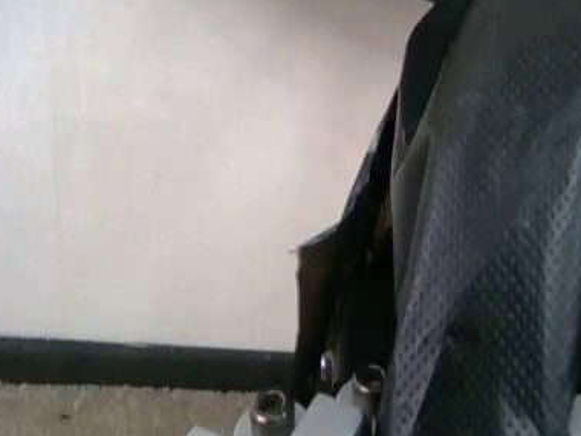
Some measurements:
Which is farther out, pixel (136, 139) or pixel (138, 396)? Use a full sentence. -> For pixel (136, 139) versus pixel (138, 396), the deeper object is pixel (138, 396).
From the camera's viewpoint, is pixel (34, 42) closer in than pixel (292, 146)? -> Yep
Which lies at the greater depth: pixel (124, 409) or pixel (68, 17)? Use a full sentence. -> In this photo, of pixel (124, 409) and pixel (68, 17), the more distant one is pixel (124, 409).
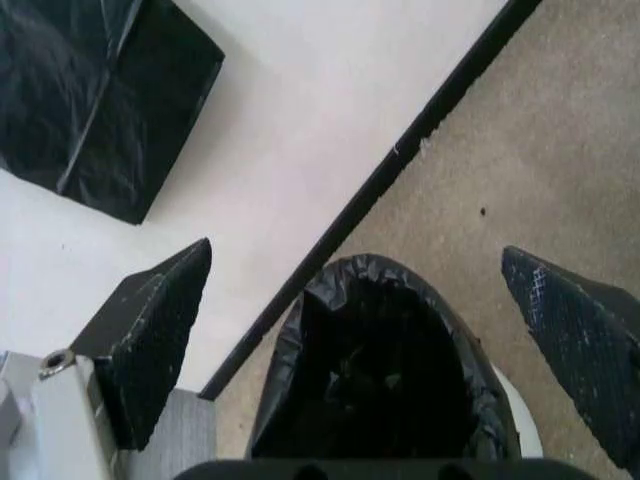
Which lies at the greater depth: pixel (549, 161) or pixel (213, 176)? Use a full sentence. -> In this photo, of pixel (549, 161) and pixel (213, 176), the more distant one is pixel (213, 176).
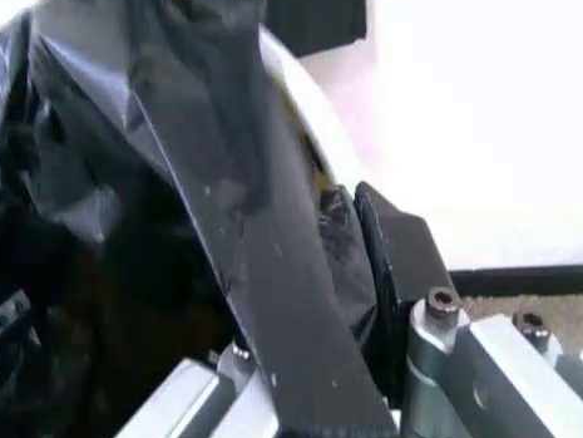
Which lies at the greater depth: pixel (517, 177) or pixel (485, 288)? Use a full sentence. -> In this photo, of pixel (517, 177) and pixel (485, 288), the more distant one is pixel (485, 288).
